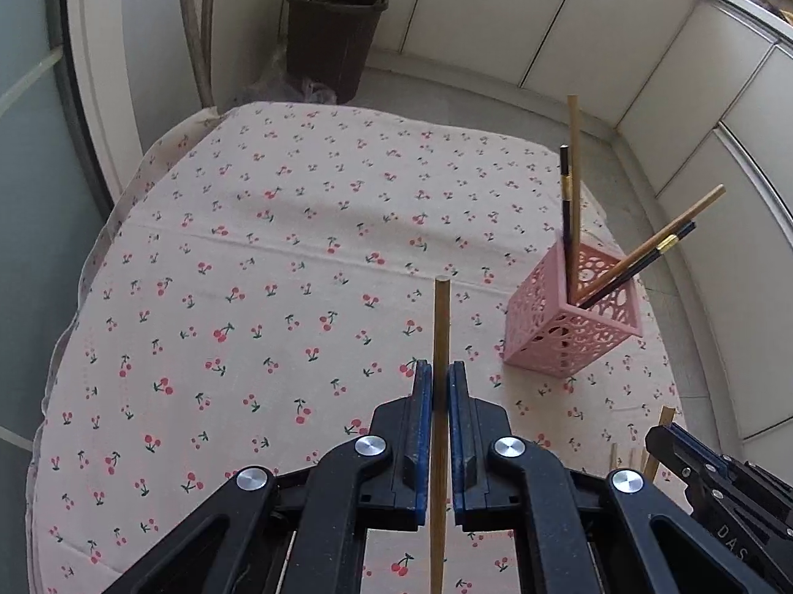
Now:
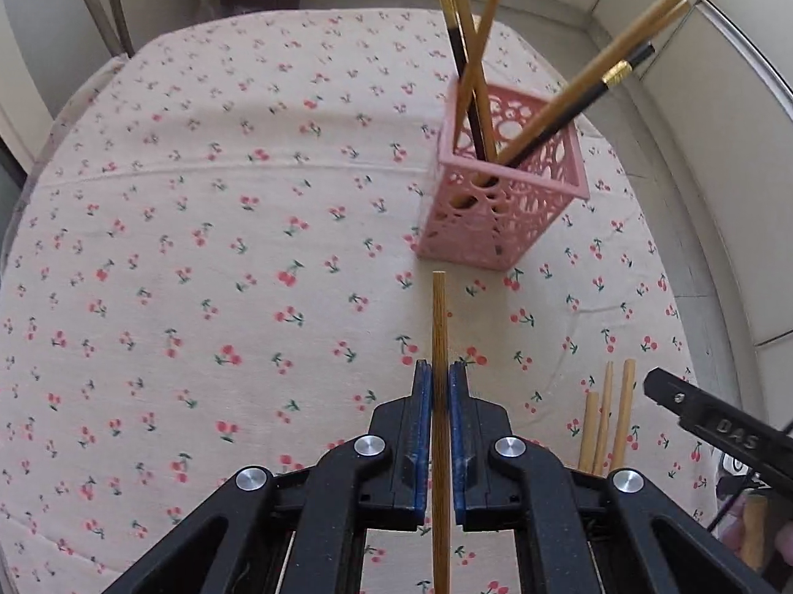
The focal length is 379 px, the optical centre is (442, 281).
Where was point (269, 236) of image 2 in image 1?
[390, 333]
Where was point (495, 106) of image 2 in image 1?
[581, 259]
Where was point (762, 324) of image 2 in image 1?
[748, 422]
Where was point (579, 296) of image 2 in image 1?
[614, 398]
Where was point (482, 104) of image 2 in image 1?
[575, 260]
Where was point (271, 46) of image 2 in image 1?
[374, 150]
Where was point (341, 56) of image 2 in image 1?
[436, 175]
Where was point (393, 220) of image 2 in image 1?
[486, 333]
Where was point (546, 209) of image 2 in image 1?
[609, 341]
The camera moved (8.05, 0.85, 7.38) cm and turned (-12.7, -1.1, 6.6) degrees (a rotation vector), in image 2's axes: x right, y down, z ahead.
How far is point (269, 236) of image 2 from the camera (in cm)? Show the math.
In image 1: (390, 333)
Lens distortion: too large to triangulate
Estimated depth ≈ 23.4 cm
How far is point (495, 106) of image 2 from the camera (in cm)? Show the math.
In image 1: (581, 259)
Lens distortion: too large to triangulate
Estimated depth ≈ 21.0 cm
